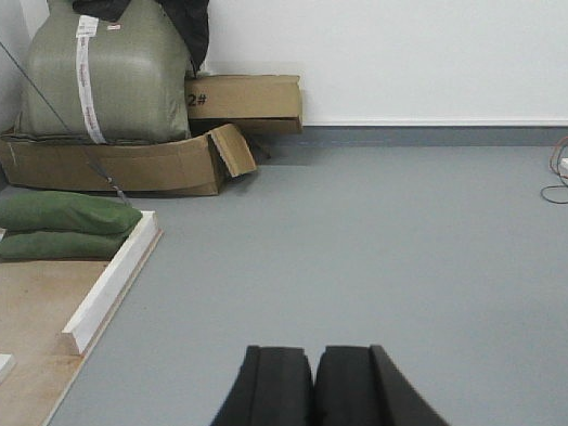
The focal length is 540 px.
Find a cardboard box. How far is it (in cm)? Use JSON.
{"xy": [262, 103], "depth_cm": 229.3}
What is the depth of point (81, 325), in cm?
142.2
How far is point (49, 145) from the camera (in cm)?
212.4
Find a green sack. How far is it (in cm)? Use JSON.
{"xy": [34, 210], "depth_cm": 176.0}
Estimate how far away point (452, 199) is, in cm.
215.6
